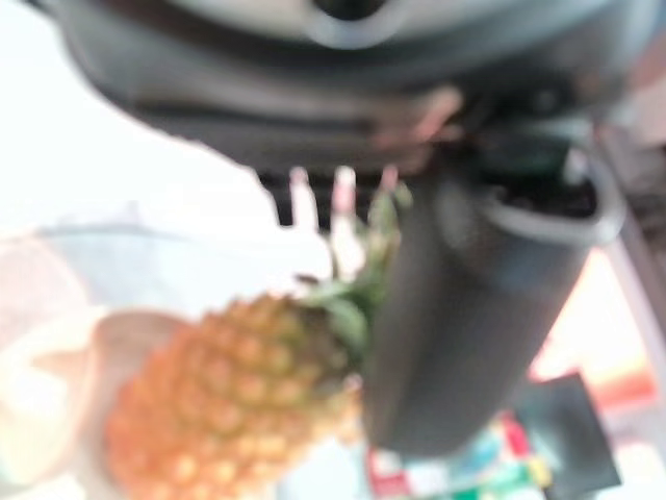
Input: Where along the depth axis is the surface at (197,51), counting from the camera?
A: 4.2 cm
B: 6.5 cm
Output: A
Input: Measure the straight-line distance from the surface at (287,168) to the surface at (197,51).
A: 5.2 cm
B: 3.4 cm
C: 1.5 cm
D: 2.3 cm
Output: B
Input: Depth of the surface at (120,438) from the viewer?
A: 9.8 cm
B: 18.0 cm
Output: A
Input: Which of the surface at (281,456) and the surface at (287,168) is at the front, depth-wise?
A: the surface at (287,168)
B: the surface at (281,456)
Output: A
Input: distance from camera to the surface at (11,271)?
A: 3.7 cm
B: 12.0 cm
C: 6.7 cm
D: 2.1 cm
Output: B
